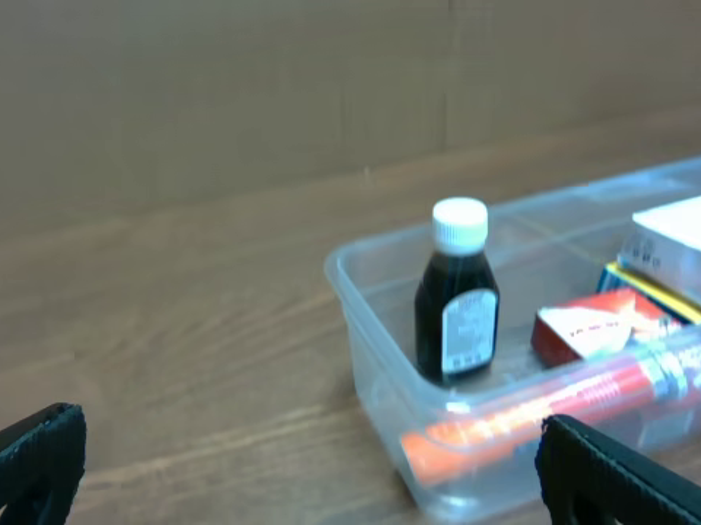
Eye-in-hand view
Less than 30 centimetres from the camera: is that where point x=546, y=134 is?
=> no
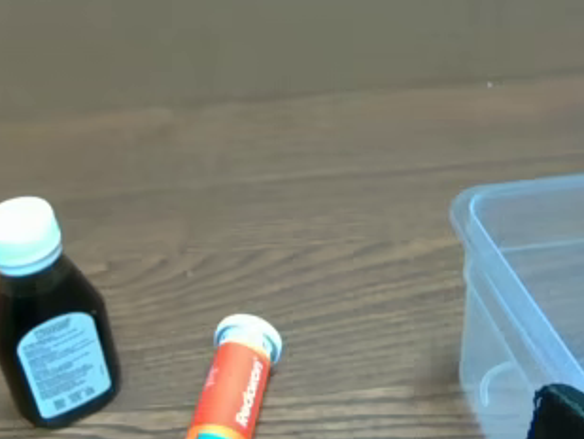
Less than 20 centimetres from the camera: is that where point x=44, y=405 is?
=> no
